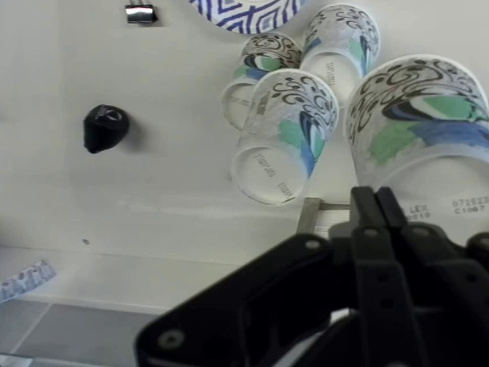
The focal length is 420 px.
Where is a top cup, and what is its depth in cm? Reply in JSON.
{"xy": [342, 33], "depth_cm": 40.3}
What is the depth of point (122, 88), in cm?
57.4
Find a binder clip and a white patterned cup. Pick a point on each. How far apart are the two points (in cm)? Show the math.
Binder clip: at (139, 11), depth: about 49.5 cm
White patterned cup: at (291, 122), depth: about 33.2 cm
Difference across the image: about 23.5 cm
Depth difference = 49.5 - 33.2 = 16.3 cm
Total distance = sqrt(difference across the image^2 + depth difference^2) = sqrt(23.5^2 + 16.3^2) = 28.6 cm
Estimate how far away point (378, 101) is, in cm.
21.1
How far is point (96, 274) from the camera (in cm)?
76.8
